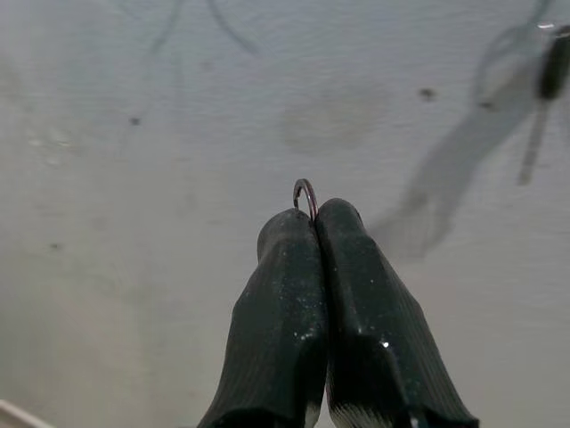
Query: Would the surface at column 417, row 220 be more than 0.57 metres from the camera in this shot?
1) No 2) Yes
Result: 1
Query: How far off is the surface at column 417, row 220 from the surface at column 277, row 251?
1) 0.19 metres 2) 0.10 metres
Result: 1
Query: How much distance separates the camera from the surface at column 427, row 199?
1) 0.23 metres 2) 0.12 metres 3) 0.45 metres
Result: 1
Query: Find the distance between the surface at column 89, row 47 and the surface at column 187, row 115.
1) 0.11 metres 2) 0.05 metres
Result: 1
